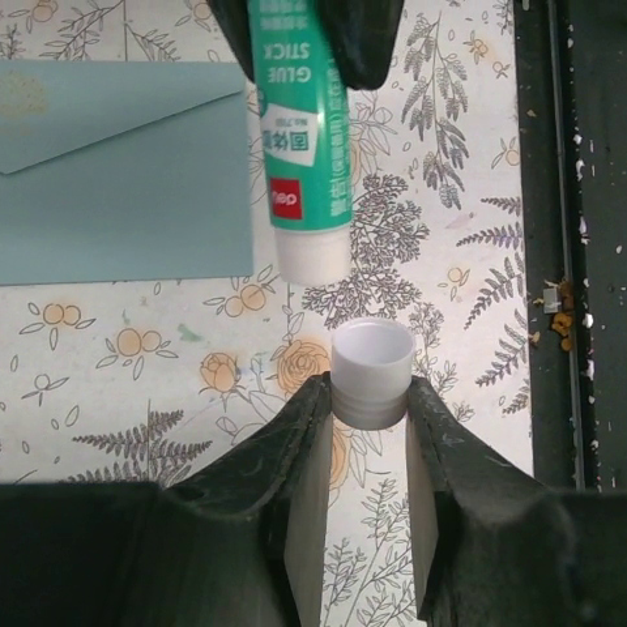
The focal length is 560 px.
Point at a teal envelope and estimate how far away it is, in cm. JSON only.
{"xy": [18, 173], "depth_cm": 26.2}
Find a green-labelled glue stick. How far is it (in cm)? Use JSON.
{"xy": [303, 97], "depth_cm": 11.1}
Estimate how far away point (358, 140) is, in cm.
29.0
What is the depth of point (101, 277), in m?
0.262
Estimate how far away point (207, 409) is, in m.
0.263
